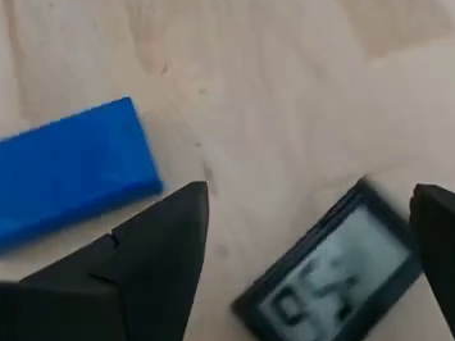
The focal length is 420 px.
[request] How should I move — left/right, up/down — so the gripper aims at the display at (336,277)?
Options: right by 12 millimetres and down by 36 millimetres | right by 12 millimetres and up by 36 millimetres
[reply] right by 12 millimetres and down by 36 millimetres
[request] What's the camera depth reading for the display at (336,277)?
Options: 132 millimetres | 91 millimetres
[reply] 132 millimetres
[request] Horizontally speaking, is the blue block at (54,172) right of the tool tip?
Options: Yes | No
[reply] No
